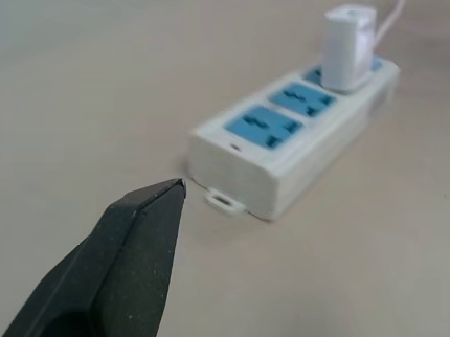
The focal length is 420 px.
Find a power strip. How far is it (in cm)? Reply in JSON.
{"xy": [255, 156], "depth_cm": 20.0}
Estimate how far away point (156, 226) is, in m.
0.082
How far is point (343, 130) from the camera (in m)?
0.248
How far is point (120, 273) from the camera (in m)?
0.066
